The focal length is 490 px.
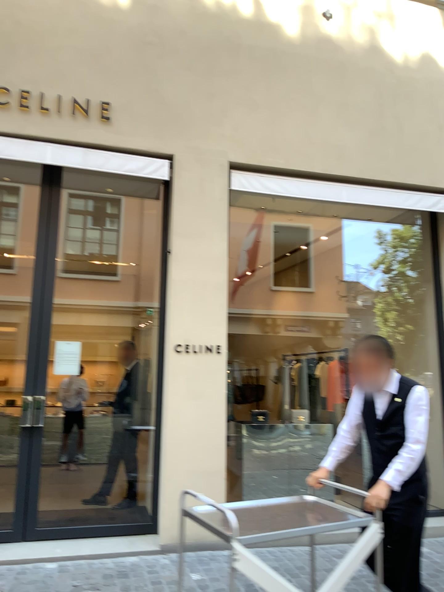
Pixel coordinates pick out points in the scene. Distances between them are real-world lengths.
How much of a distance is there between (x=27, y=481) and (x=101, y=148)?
9.71 ft

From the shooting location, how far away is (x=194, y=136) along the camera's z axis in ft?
16.1

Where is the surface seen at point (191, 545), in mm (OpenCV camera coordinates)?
(-258, 2091, 4094)

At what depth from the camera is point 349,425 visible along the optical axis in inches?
115

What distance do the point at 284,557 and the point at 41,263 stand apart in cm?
325

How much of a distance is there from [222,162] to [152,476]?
118 inches

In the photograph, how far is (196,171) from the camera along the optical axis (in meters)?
4.77

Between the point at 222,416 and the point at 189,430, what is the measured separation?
319mm

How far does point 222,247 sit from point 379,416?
7.88ft

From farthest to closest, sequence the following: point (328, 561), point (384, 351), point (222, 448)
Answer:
point (222, 448) > point (328, 561) > point (384, 351)

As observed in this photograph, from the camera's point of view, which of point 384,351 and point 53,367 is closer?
point 384,351

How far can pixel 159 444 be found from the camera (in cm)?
426

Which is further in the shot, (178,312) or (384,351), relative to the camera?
(178,312)

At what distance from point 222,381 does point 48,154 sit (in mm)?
2547

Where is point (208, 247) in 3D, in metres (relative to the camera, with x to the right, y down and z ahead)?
(-0.14, -0.44, 4.64)

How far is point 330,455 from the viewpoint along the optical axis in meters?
2.97

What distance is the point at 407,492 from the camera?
251 centimetres

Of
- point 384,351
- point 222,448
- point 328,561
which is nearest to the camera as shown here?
point 384,351

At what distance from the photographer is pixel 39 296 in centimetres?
439

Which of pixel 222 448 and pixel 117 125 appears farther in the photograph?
pixel 117 125

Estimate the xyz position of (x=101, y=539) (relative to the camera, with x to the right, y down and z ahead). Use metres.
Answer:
(-1.02, 2.05, 4.13)

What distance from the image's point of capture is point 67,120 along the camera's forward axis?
4629 millimetres

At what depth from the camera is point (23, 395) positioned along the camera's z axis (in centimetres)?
424
